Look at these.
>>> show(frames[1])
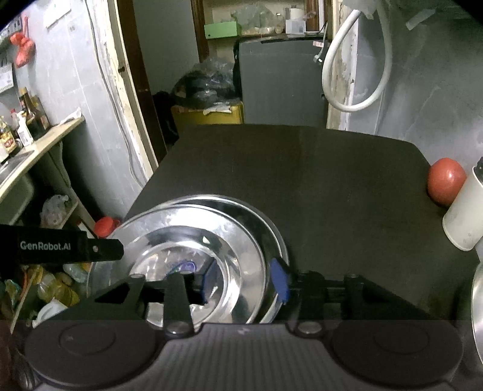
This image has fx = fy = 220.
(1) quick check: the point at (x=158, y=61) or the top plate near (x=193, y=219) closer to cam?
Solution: the top plate near (x=193, y=219)
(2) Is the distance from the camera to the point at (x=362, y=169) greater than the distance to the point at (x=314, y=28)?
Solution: no
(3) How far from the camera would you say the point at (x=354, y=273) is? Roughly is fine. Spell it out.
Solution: one hundred ninety-one millimetres
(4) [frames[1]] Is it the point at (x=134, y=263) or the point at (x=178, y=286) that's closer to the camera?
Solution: the point at (x=178, y=286)
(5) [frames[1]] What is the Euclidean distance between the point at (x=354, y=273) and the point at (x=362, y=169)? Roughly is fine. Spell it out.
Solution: one hundred seventy-nine millimetres
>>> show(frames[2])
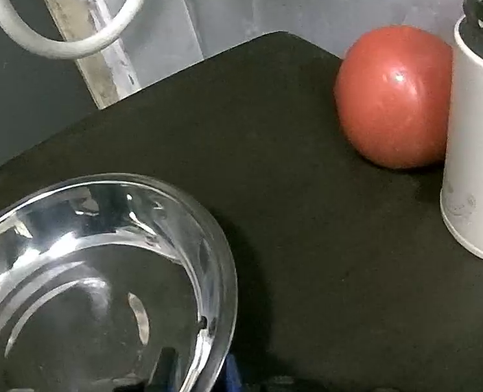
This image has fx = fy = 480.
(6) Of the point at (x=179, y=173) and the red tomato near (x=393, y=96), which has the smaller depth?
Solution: the red tomato near (x=393, y=96)
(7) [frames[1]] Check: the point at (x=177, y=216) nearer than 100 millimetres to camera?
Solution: no
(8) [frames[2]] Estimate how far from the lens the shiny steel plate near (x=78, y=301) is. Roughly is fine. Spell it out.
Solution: one hundred ninety-six millimetres
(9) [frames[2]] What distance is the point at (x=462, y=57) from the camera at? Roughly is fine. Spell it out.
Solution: one hundred forty-five millimetres
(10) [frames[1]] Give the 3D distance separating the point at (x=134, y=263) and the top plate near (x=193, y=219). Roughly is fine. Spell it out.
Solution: seventy-three millimetres
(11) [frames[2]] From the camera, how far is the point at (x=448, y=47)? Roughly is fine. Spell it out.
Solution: two hundred millimetres
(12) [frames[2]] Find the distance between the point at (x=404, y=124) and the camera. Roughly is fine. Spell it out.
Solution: one hundred ninety-five millimetres
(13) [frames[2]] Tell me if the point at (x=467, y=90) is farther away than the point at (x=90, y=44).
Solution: no
